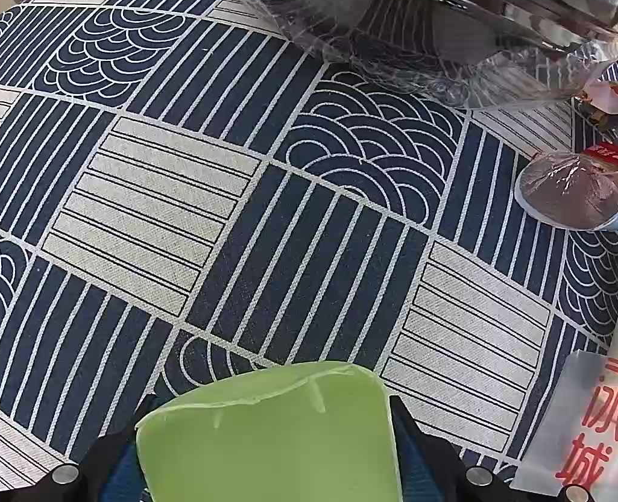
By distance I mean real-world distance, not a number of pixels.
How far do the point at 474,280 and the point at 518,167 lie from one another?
6.8 cm

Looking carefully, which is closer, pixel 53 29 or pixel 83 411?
pixel 83 411

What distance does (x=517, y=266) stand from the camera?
0.145 meters

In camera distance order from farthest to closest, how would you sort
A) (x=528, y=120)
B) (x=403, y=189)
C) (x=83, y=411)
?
(x=528, y=120), (x=403, y=189), (x=83, y=411)

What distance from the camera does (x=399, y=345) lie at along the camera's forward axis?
129mm

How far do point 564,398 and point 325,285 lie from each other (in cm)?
12.6

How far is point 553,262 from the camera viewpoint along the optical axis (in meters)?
0.149

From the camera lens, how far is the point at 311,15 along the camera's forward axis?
13.5 cm

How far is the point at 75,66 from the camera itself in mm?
147

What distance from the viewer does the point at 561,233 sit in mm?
155

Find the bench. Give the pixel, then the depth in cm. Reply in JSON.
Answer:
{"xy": [163, 228], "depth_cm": 13.0}

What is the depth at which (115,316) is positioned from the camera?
119 millimetres

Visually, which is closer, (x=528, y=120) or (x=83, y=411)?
(x=83, y=411)

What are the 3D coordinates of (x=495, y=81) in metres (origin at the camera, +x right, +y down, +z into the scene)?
(0.084, -0.079, 0.140)

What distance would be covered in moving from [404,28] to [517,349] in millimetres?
135

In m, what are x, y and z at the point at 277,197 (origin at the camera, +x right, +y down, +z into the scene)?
(-0.012, -0.020, 0.138)

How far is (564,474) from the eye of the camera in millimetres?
123

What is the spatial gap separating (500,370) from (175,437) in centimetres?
12.4

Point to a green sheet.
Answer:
(278, 475)
